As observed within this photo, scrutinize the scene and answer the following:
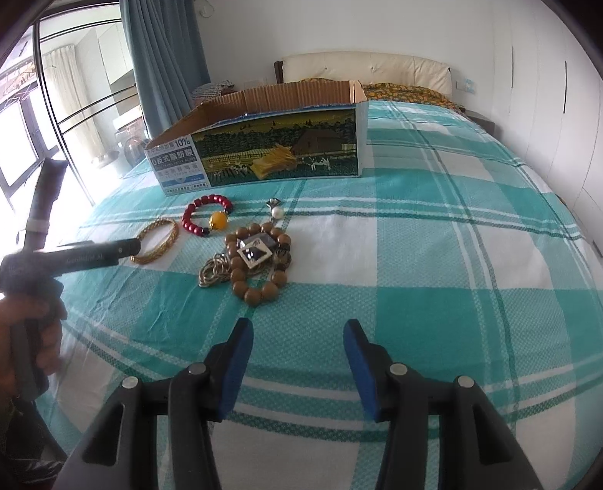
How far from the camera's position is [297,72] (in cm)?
182.0

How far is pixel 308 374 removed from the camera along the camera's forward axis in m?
0.114

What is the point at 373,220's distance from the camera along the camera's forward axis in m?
0.197

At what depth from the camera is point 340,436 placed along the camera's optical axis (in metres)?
0.086

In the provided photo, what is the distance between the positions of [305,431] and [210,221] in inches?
7.38

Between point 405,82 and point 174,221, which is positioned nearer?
point 174,221

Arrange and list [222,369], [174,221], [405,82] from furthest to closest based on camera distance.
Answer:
[405,82] → [174,221] → [222,369]

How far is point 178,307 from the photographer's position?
15.7 cm

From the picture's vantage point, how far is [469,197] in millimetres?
207

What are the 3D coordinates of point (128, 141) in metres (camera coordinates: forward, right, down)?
(1.855, -1.848, -1.163)

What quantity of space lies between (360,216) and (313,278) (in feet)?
0.258

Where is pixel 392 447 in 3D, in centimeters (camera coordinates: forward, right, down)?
(4.0, 2.4, 5.1)

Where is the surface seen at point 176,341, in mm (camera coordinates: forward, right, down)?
(136, -86, 65)

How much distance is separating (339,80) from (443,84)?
1036mm

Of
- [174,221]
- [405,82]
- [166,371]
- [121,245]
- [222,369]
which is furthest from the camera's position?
[405,82]

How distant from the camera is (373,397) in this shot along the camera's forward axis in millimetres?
64

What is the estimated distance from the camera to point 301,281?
6.34 inches

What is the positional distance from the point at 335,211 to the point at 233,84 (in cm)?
261.0

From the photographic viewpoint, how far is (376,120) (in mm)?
420

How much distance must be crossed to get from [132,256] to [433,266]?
280 millimetres

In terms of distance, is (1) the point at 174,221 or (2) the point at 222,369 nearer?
(2) the point at 222,369

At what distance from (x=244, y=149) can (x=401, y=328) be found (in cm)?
23.0

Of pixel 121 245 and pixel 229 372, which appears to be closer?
pixel 229 372
